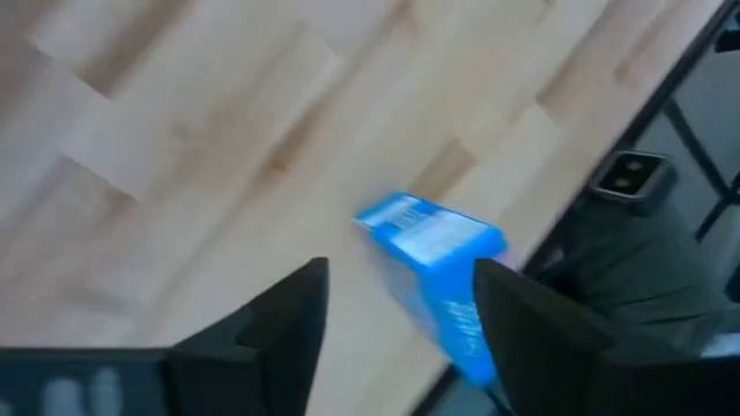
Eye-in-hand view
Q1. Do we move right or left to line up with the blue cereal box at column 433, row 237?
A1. right

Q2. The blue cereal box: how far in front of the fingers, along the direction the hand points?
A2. around 7.9cm

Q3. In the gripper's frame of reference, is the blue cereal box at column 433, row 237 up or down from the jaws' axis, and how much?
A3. down by 2.2cm

